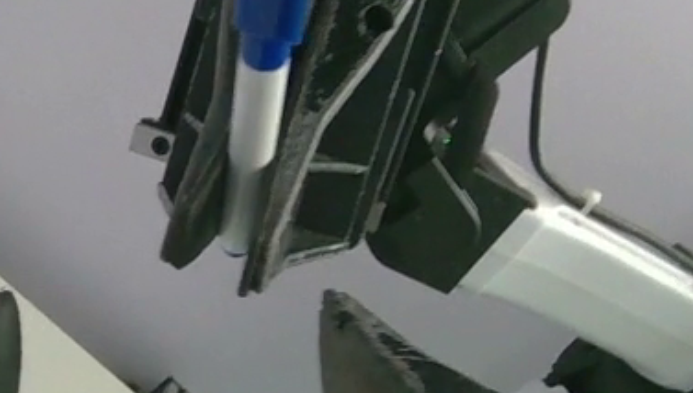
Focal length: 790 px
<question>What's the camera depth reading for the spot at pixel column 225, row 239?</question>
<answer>roughly 159 mm</answer>
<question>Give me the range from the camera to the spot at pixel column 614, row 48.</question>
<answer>roughly 745 mm</answer>
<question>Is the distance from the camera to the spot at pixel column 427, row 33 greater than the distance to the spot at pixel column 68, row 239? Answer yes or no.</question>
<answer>no</answer>
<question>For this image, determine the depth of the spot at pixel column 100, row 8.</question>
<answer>roughly 699 mm</answer>
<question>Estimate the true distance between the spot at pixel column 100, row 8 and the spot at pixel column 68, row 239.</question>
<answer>roughly 232 mm</answer>
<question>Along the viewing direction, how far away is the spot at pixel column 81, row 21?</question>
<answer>roughly 701 mm</answer>
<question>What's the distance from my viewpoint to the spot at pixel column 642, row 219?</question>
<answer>roughly 795 mm</answer>
